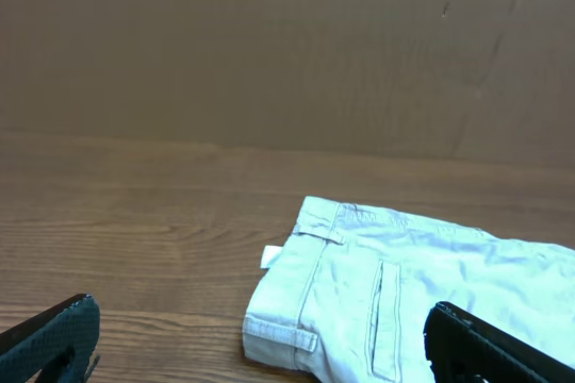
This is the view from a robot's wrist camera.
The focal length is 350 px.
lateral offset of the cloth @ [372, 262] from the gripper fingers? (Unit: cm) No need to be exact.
Right 10 cm
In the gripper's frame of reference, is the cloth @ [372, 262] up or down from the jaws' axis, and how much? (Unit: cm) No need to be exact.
Down 13 cm
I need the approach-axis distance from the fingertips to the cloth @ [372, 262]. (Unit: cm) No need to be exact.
Approx. 19 cm
